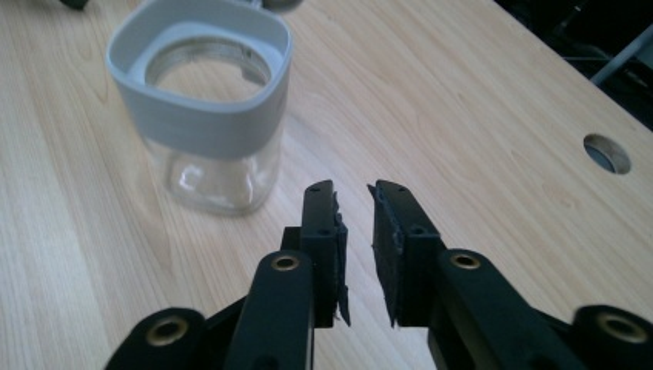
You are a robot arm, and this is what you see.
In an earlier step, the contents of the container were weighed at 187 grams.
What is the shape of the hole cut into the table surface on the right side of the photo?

Round

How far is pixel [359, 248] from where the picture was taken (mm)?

228 mm

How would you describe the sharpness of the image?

The image is slightly soft, with limited fine detail.

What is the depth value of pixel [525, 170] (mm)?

294 mm

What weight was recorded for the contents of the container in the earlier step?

The recorded weight was 187 grams.

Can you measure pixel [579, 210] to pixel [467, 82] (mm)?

156 mm

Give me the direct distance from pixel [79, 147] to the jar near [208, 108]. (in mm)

151 mm

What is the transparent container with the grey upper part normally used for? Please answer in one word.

Storage

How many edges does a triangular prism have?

Nine edges

